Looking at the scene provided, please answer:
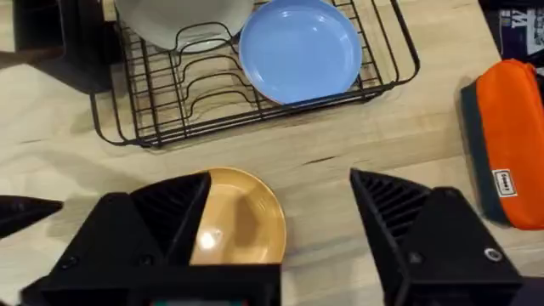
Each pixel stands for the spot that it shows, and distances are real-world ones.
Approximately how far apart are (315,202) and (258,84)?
0.18 m

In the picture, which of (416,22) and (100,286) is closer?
(100,286)

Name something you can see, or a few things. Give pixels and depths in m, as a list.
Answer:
- rack (254, 93): 0.467 m
- light blue plate (299, 49): 0.470 m

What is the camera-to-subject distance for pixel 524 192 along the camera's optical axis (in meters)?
0.40

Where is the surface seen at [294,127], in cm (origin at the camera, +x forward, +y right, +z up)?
(46.7, 2.8, 3.2)

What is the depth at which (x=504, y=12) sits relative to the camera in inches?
67.54

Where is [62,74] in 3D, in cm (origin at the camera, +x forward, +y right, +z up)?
(35.8, -24.6, 8.6)

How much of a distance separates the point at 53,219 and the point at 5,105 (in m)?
0.18

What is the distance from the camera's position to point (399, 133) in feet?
1.57

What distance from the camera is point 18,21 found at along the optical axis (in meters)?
0.34

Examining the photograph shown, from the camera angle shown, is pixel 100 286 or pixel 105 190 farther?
pixel 105 190

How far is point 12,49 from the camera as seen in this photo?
1.532ft

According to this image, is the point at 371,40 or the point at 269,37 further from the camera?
the point at 371,40

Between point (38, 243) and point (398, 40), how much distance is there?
1.988 feet

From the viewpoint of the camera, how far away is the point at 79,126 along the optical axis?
0.44 m

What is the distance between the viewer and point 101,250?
0.12 meters

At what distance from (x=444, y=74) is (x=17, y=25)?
586 mm

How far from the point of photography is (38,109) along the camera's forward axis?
1.464ft
